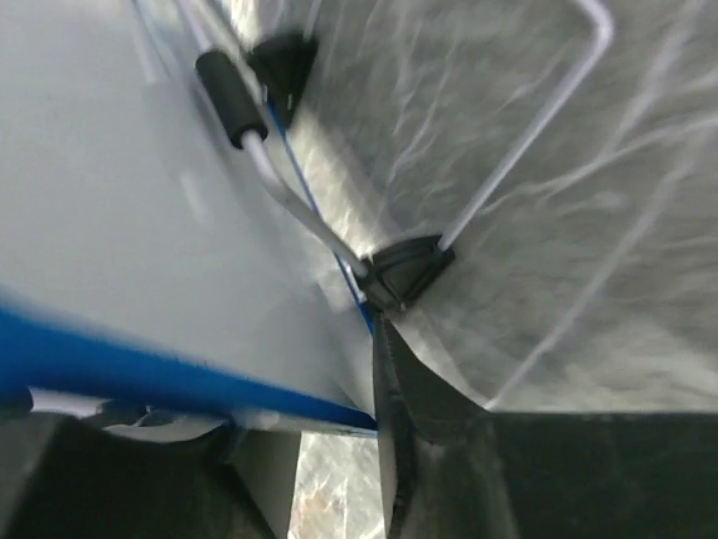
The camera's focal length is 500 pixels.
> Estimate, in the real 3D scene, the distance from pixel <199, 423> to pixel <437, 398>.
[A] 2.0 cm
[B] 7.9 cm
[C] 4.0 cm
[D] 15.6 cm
C
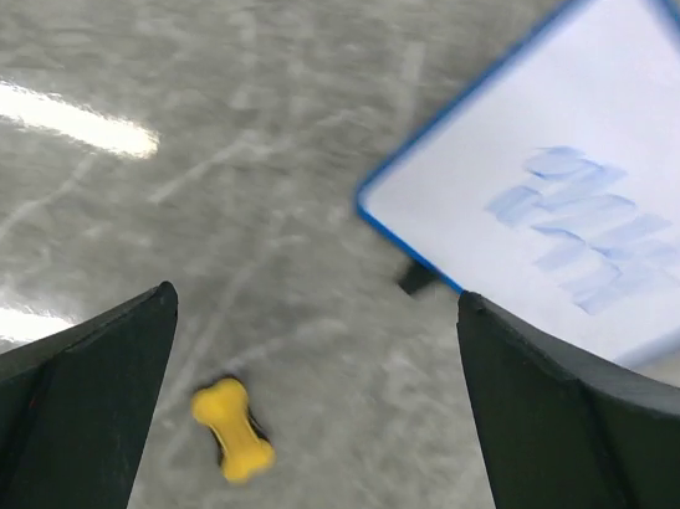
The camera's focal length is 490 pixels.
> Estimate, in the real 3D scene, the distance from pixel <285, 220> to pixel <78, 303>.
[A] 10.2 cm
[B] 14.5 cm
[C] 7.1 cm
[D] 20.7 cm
B
